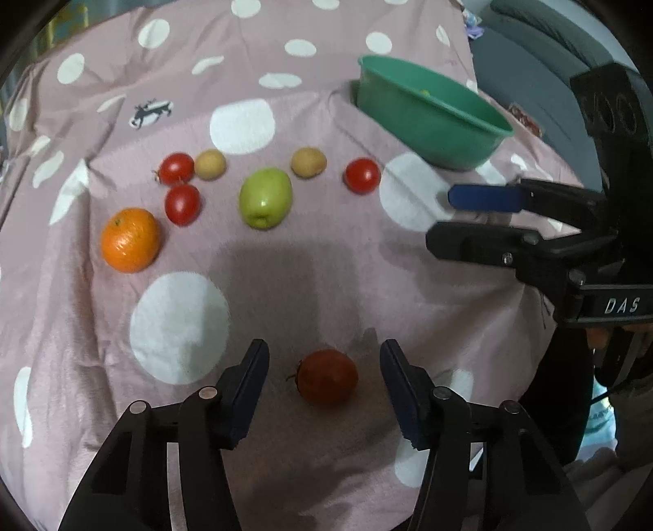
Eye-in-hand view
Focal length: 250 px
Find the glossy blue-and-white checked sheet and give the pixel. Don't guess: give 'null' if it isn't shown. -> null
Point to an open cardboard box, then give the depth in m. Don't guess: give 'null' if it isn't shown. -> null
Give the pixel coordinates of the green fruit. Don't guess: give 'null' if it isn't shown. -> <266, 197>
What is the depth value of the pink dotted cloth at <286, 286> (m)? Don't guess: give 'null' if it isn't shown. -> 0.151 m
